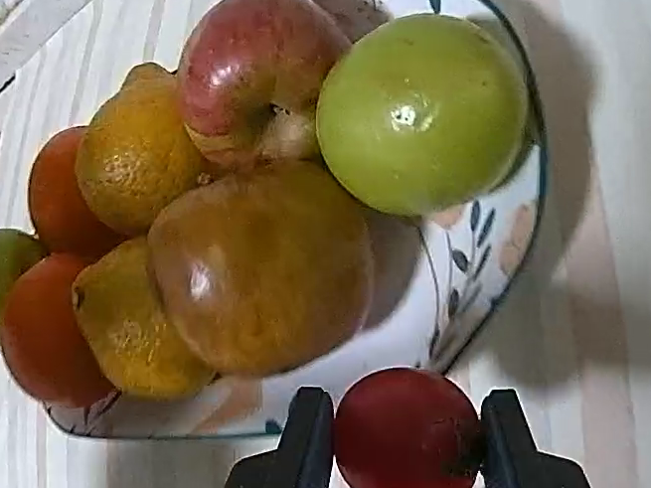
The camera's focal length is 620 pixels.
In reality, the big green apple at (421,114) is 5.6 centimetres wide.
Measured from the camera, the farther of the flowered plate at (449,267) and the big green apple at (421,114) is the flowered plate.
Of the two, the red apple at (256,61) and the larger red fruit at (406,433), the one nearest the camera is the larger red fruit.
